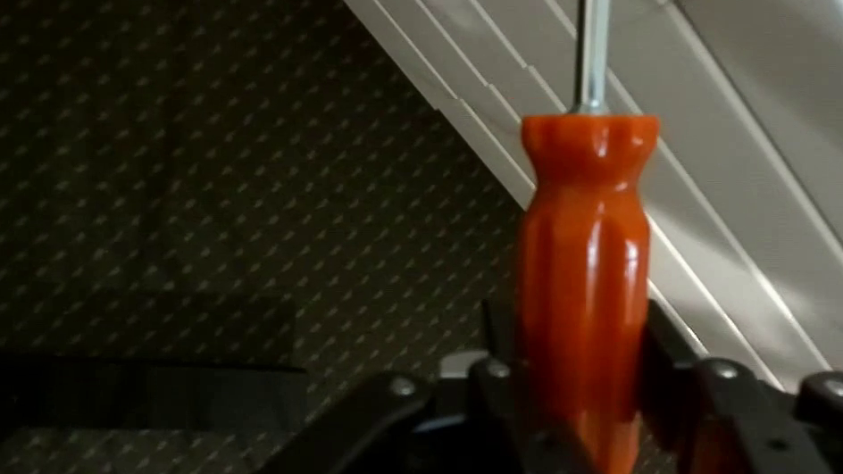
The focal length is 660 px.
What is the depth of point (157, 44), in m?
0.730
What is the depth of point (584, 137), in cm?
13.1
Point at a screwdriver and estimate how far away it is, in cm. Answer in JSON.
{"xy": [582, 246], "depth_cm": 13.3}
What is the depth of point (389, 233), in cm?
83.2
